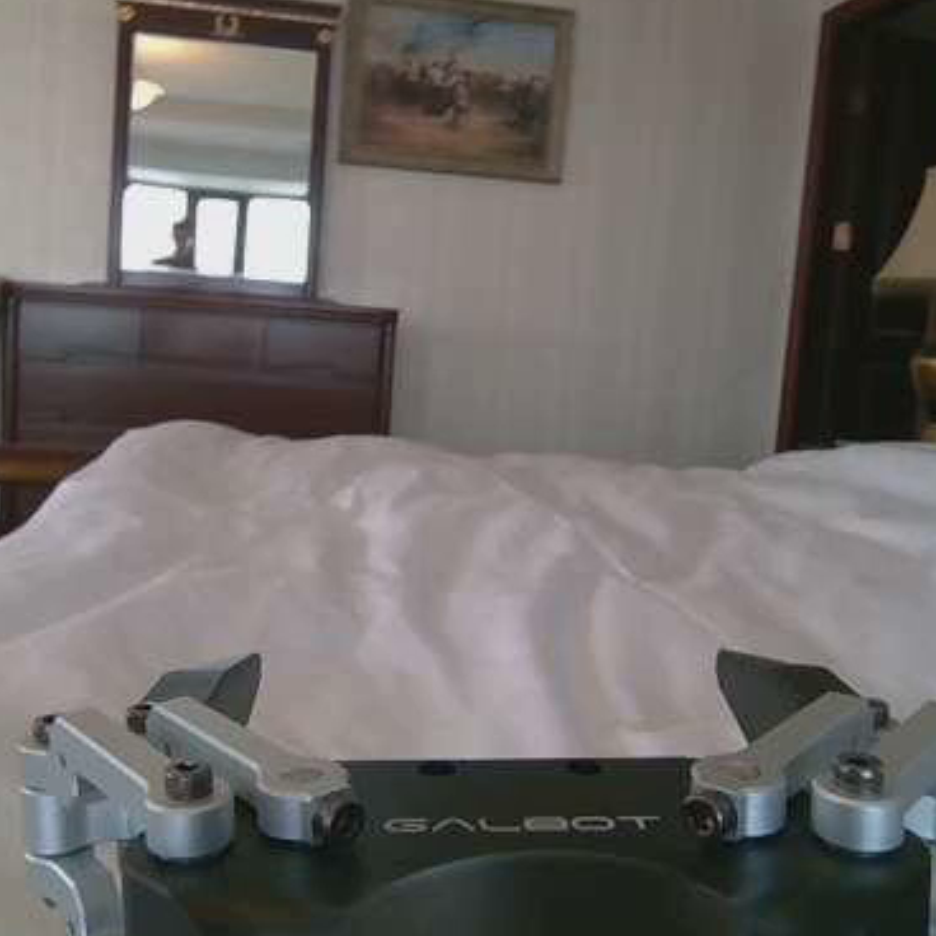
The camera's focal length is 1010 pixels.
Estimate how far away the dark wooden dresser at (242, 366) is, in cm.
295.4
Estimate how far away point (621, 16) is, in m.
3.604
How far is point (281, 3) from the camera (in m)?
3.304
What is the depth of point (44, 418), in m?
2.941
